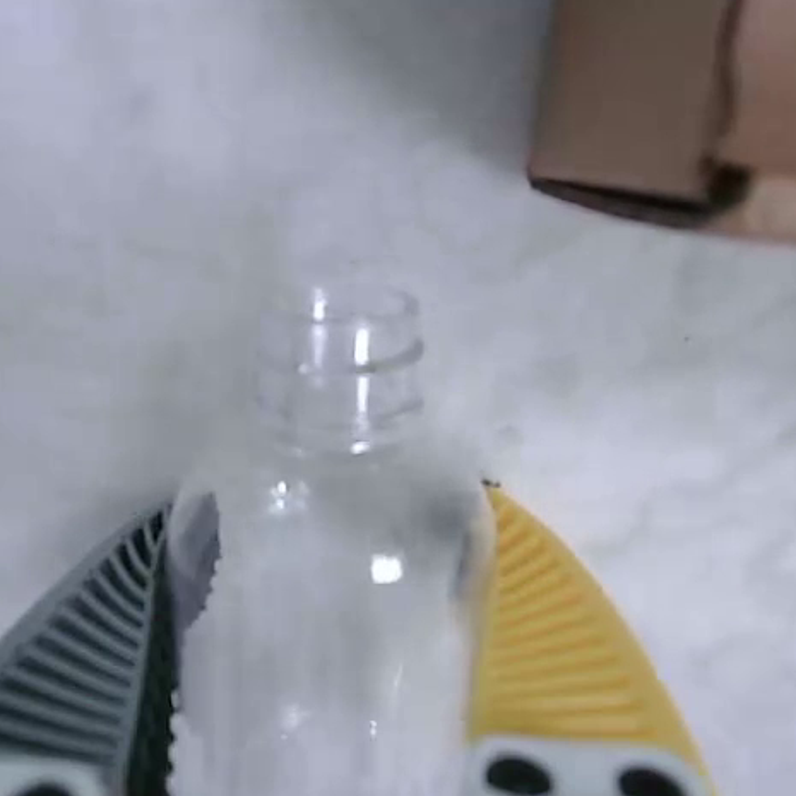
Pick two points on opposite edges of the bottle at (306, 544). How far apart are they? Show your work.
Actual span ≈ 5.5 cm
Endpoints: (168, 544), (492, 544)
Apparent span = 492 − 168 = 324 px
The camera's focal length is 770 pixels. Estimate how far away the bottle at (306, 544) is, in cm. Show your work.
Depth = focal length × actual span / apparent span = 770 × 5.5 / 324 = 13.1 cm
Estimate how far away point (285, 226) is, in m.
0.113
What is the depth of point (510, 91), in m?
0.107
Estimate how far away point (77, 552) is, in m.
0.129
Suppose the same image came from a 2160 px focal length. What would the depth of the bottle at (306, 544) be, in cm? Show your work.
Depth = focal length × actual span / apparent span = 2160 × 5.5 / 324 = 36.7 cm
